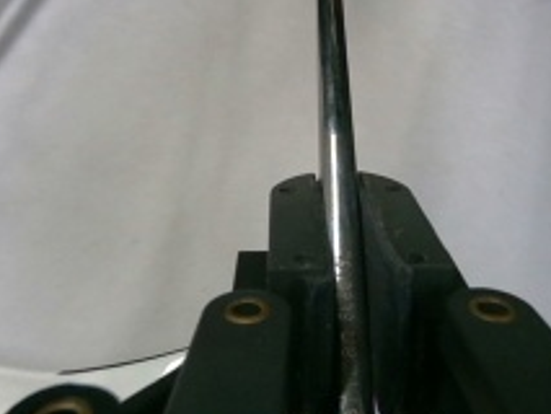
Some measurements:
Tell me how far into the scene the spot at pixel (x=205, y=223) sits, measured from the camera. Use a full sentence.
The camera is separated from the spot at pixel (x=205, y=223) by 180mm.
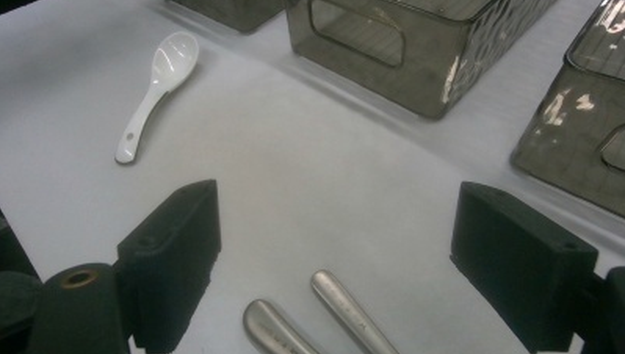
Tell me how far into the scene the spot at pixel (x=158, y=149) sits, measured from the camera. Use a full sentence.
The camera is separated from the spot at pixel (x=158, y=149) by 251mm.
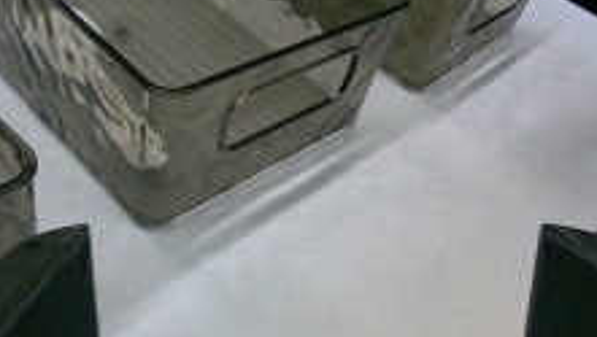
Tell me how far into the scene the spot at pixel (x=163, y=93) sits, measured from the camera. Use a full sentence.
The camera is separated from the spot at pixel (x=163, y=93) by 200mm.
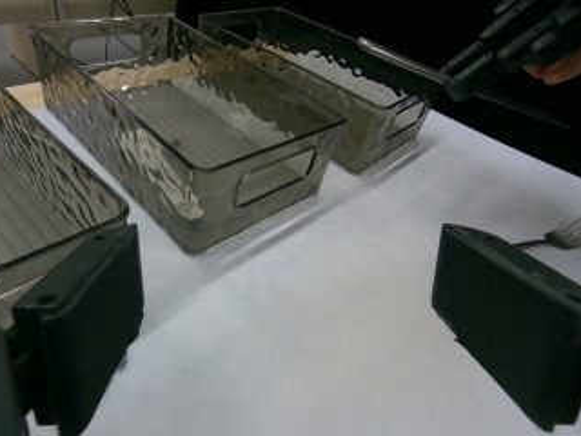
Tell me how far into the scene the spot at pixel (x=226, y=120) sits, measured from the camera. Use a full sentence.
The camera is separated from the spot at pixel (x=226, y=120) by 429mm.
